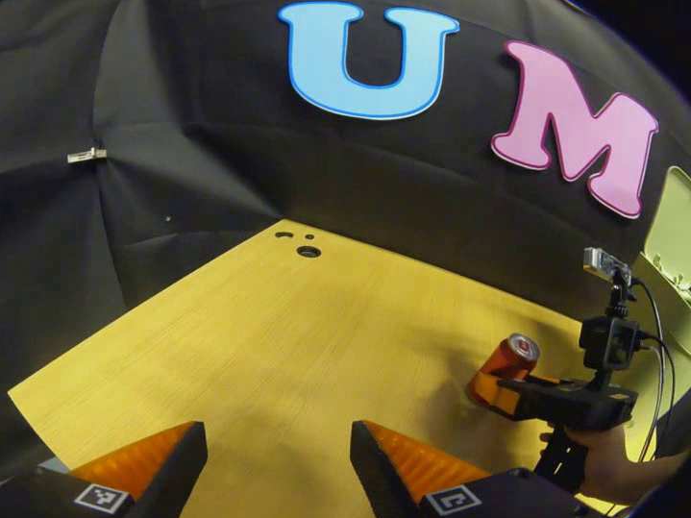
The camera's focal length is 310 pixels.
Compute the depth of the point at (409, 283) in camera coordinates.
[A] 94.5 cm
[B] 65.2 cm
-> B
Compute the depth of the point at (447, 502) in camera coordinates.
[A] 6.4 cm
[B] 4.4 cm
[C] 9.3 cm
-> A
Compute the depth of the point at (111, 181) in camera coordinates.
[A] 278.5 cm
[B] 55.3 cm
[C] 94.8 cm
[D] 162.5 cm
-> B
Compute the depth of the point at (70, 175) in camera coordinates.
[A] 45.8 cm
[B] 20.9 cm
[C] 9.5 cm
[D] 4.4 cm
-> A
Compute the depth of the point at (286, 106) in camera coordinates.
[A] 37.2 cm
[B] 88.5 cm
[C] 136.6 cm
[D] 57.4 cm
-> D
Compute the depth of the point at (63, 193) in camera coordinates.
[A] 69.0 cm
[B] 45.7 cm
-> B
